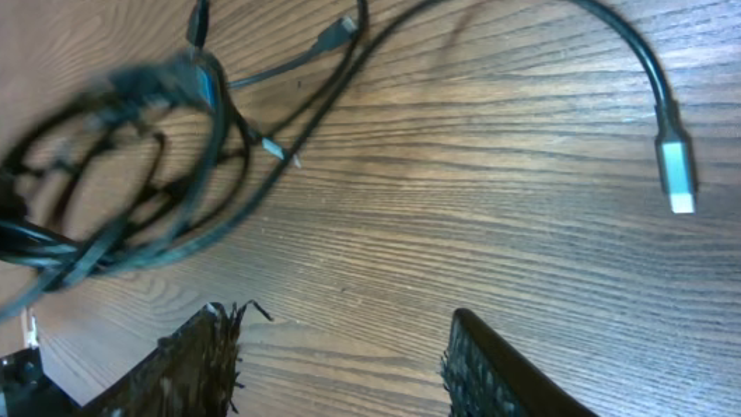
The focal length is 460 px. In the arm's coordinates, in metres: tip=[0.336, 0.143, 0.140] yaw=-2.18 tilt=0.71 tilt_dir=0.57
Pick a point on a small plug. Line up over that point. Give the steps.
Small plug: pixel (674, 139)
Where the gripper would land: (549, 194)
Offset right in the image ≈ 0.045 m
Offset up in the image ≈ 0.030 m
Image right, in the arm's axes = (cos(yaw), sin(yaw)) = (cos(-2.18), sin(-2.18)) = (-0.572, -0.820)
Image up, in the arm's axes = (-sin(yaw), cos(yaw)) = (0.820, -0.572)
Move = offset right × image right + offset up × image up = 0.045 × (-0.572, -0.820) + 0.030 × (0.820, -0.572) = (-0.001, -0.054) m
Target = tip + move = (0.336, 0.143) + (-0.001, -0.054) = (0.335, 0.089) m
Distance to move = √((-0.001)² + (-0.054)²) = 0.054 m
Lined up before the move (within 0.02 m)? 0.054 ≥ 0.02, so no
